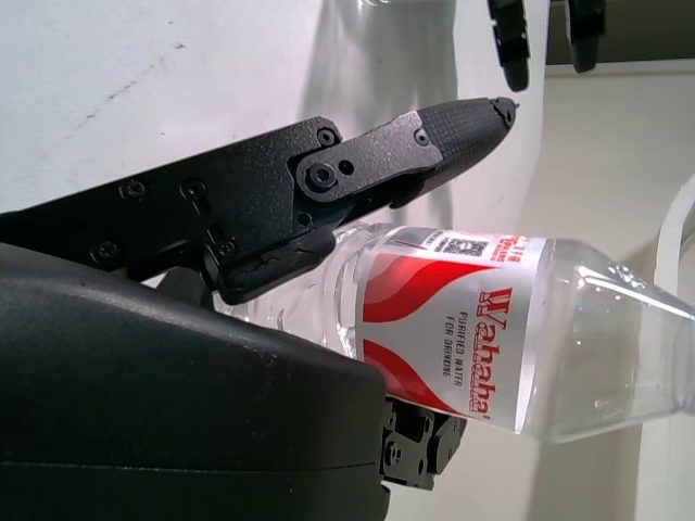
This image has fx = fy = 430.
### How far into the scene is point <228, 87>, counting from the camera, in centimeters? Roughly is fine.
Looks like 16 cm.

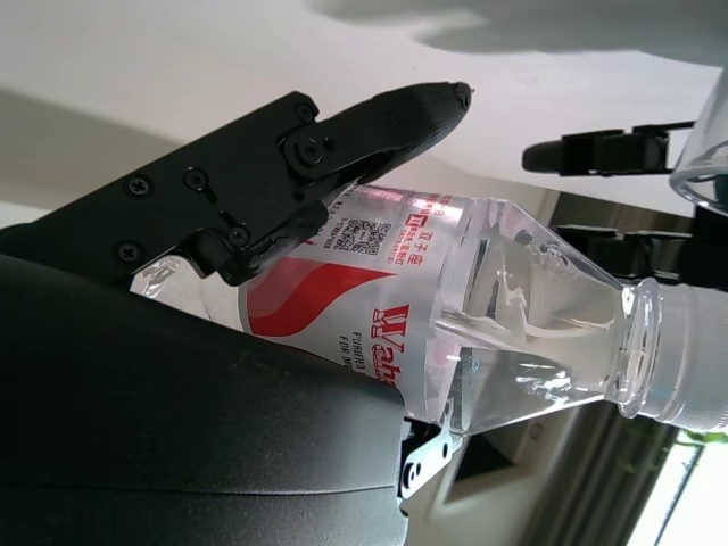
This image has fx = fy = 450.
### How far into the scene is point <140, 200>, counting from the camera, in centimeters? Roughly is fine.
Looks like 7 cm.

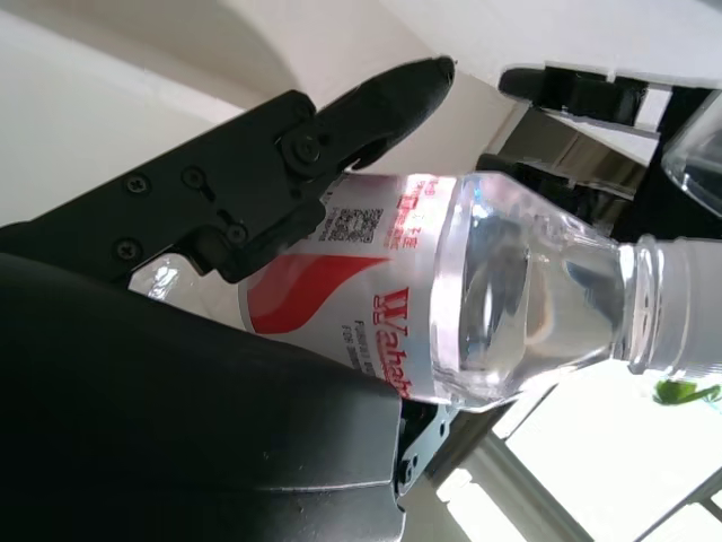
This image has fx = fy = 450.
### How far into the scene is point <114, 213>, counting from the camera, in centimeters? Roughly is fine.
Looks like 7 cm.

